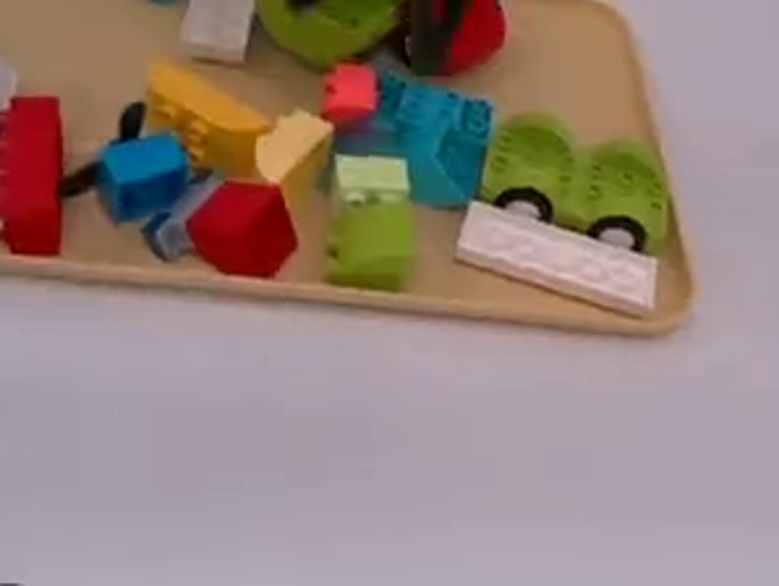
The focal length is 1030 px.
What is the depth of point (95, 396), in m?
0.390
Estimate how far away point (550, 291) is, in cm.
48.4
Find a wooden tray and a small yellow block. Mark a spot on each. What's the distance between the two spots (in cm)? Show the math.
Wooden tray: at (79, 40), depth ~ 51.3 cm
Small yellow block: at (294, 147), depth ~ 45.9 cm
Gap in the image plane ~ 13.5 cm
Depth gap = 51.3 - 45.9 = 5.4 cm
Distance = sqrt(gap in the image plane**2 + depth gap**2) = sqrt(13.5**2 + 5.4**2) = 14.5 cm
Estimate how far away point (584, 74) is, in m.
0.609
